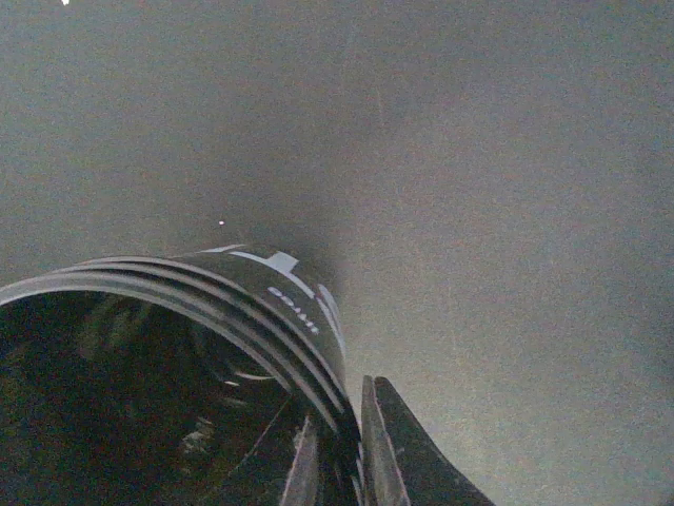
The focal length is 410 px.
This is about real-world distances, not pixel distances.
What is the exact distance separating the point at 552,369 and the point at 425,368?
0.06 meters

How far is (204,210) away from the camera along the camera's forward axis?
175 mm

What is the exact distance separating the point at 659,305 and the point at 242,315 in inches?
7.37

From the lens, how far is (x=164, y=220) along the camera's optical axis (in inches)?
6.93

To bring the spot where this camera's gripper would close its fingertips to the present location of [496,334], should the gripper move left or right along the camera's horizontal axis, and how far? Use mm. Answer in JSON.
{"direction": "right", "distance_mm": 68}

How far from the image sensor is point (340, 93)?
168 millimetres

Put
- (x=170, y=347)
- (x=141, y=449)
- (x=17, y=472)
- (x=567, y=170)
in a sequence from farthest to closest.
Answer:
(x=567, y=170)
(x=170, y=347)
(x=141, y=449)
(x=17, y=472)

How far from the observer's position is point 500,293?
176 mm

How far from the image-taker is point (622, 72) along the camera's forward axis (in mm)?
164

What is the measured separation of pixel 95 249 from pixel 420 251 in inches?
5.55

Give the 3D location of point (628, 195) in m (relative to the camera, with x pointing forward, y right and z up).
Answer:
(0.170, 0.123, 0.024)

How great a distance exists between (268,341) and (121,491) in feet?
0.23

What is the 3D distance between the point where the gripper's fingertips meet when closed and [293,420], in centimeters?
2.5

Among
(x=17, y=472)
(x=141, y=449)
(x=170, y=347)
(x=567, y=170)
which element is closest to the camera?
(x=17, y=472)

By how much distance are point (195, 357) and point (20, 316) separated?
6.5 centimetres

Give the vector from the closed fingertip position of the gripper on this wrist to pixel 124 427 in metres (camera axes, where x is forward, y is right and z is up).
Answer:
(0.017, -0.060, -0.015)

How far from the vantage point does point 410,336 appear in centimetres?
17.9

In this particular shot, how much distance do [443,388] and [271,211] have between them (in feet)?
0.35

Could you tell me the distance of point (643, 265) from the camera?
173mm

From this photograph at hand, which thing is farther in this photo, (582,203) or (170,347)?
(582,203)

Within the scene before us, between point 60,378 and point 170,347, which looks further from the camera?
point 170,347

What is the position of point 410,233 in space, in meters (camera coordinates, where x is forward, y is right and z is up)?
(0.174, 0.033, 0.009)

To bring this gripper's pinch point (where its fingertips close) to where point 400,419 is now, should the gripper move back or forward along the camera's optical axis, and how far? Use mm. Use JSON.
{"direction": "back", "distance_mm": 23}

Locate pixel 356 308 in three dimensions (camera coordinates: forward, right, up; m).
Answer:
(0.179, 0.010, -0.023)

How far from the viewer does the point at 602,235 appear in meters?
0.17

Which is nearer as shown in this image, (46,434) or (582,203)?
(46,434)

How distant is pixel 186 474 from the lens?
11.6cm
